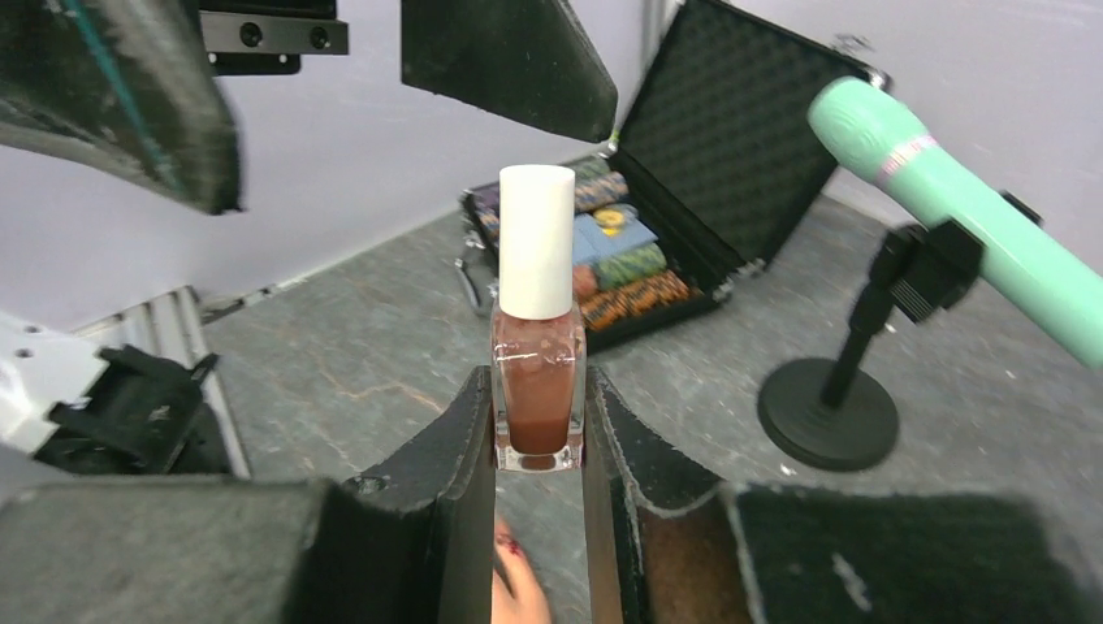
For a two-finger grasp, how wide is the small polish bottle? 0.8 inches
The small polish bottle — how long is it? 2.5 inches
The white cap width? 0.6 inches
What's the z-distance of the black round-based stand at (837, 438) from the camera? 17.3 inches
